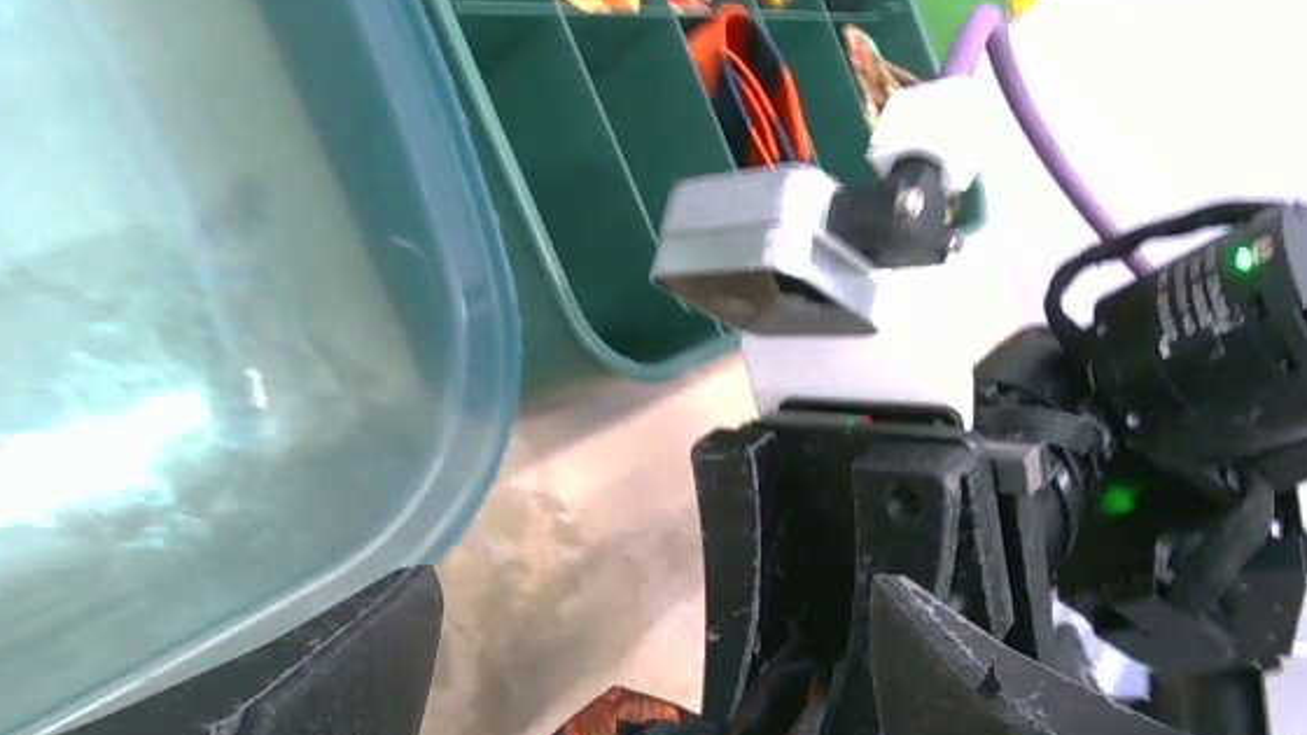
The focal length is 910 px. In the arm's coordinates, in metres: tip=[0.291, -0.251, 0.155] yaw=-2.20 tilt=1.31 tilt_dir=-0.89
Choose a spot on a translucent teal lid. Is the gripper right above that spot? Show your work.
Translucent teal lid: pixel (232, 330)
Where the gripper would land: (291, 665)
Error right in the image ≈ -0.031 m
Error up in the image ≈ 0.089 m
Image right, in the arm's axes = (cos(yaw), sin(yaw)) = (cos(-2.20), sin(-2.20)) = (-0.589, -0.808)
Image up, in the arm's axes = (-sin(yaw), cos(yaw)) = (0.808, -0.589)
Move = error right × image right + error up × image up = -0.031 × (-0.589, -0.808) + 0.089 × (0.808, -0.589) = (0.090, -0.027) m
New position = tip + move = (0.291, -0.251) + (0.090, -0.027) = (0.381, -0.278) m
Length of the move = √(0.090² + (-0.027)²) = 0.094 m
Lined up (within 0.02 m)? 0.094 ≥ 0.02, so no
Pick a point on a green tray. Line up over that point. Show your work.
Green tray: pixel (589, 113)
Where the gripper would land: (291, 665)
Error right in the image ≈ 0.043 m
Error up in the image ≈ 0.171 m
Image right, in the arm's axes = (cos(yaw), sin(yaw)) = (cos(-2.20), sin(-2.20)) = (-0.589, -0.808)
Image up, in the arm's axes = (-sin(yaw), cos(yaw)) = (0.808, -0.589)
Move = error right × image right + error up × image up = 0.043 × (-0.589, -0.808) + 0.171 × (0.808, -0.589) = (0.113, -0.135) m
New position = tip + move = (0.291, -0.251) + (0.113, -0.135) = (0.404, -0.386) m
Length of the move = √(0.113² + (-0.135)²) = 0.176 m
Lined up to begin with (within 0.02 m)? 0.176 ≥ 0.02, so no
